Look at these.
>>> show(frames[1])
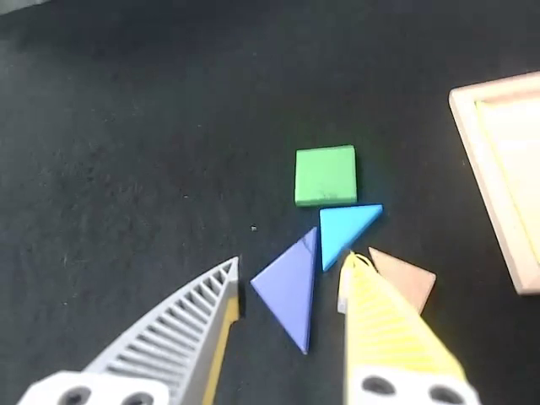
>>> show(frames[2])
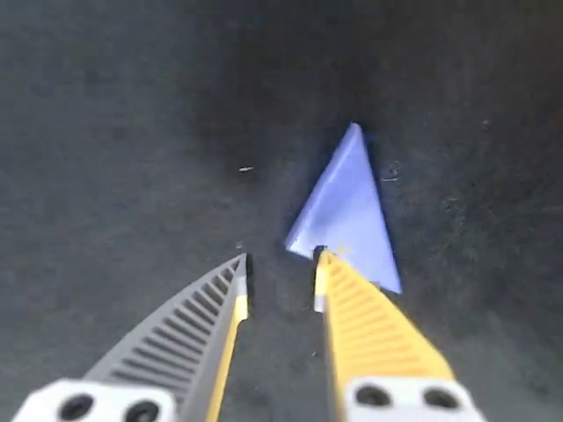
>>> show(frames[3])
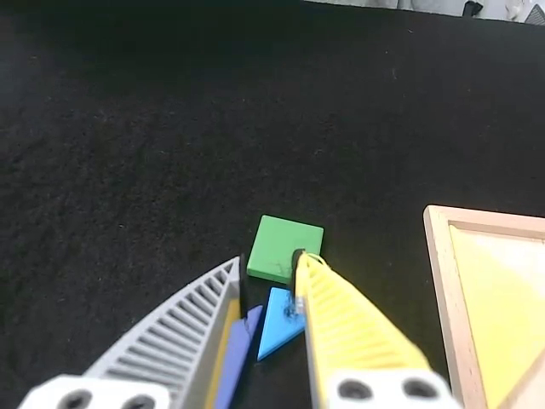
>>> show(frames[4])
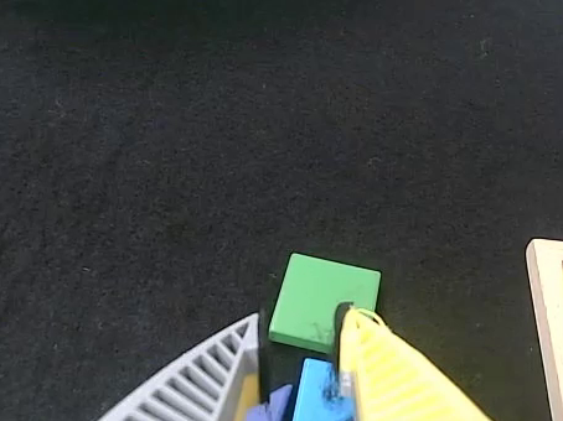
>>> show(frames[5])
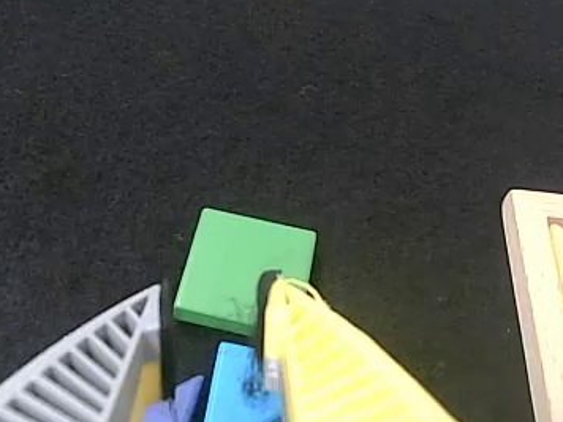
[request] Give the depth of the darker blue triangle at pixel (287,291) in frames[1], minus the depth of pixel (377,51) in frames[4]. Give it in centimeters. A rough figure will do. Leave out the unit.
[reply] -11
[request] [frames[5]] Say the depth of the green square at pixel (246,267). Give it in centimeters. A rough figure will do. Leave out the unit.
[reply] 20
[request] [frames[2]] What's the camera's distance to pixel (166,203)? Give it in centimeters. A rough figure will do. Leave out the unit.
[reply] 14
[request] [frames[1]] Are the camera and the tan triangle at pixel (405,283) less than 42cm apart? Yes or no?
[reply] Yes
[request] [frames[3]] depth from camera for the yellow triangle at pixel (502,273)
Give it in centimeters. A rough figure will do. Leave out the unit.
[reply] 21
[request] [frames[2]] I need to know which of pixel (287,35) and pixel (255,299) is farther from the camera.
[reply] pixel (255,299)
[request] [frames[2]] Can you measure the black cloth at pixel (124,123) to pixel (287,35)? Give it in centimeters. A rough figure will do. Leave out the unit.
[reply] 6
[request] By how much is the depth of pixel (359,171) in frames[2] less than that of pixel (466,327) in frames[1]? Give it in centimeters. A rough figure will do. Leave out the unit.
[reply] 5
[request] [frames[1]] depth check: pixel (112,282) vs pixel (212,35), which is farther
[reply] pixel (212,35)
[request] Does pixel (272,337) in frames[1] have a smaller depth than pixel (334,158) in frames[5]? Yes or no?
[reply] Yes
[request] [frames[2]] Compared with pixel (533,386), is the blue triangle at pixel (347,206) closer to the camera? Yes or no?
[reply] Yes
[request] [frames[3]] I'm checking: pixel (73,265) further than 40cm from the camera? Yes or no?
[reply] No
